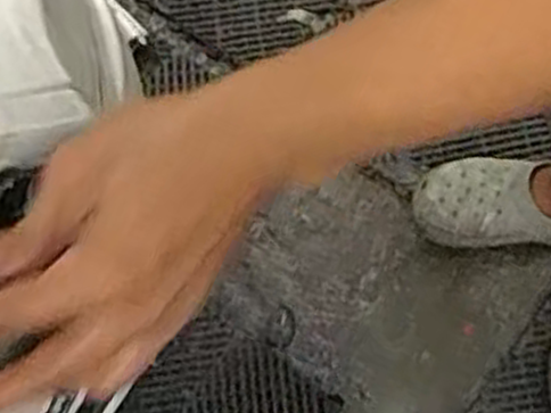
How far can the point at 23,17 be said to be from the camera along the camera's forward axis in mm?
490

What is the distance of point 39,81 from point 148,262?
14.0 cm

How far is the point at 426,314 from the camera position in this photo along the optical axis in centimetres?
120.6

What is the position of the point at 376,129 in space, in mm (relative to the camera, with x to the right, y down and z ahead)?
(40, -31, 362)

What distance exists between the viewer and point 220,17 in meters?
1.395

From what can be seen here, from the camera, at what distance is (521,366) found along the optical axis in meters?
1.173

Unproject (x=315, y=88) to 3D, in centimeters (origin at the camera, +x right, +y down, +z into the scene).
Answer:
(1.7, -4.8, 37.6)

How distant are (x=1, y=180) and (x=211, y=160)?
0.108m

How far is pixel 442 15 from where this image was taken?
0.347 meters

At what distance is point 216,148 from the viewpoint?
0.382m

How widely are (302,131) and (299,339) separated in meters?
0.876

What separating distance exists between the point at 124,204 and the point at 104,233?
15 millimetres

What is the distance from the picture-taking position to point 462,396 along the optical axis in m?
1.167

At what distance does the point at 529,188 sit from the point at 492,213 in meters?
0.058

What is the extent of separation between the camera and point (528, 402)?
115.4cm

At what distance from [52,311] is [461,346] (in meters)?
0.893

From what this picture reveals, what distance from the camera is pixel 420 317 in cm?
120.5

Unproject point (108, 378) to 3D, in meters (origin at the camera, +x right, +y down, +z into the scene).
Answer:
(-0.073, 0.076, 0.404)
